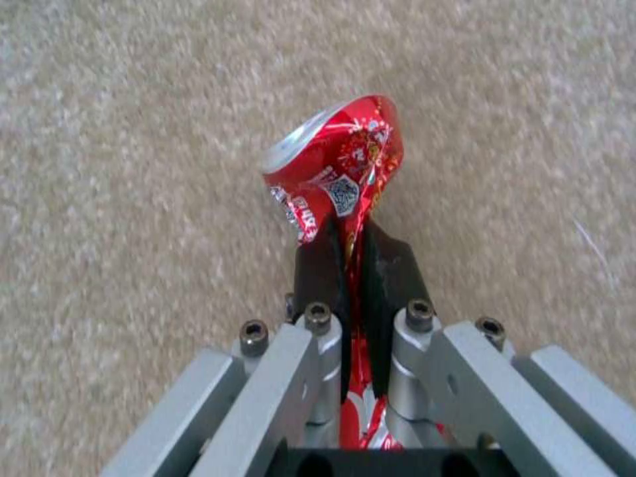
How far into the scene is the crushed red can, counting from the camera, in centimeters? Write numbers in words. twelve centimetres
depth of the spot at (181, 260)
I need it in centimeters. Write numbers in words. fifteen centimetres
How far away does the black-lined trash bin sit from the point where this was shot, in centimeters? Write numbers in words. not in view
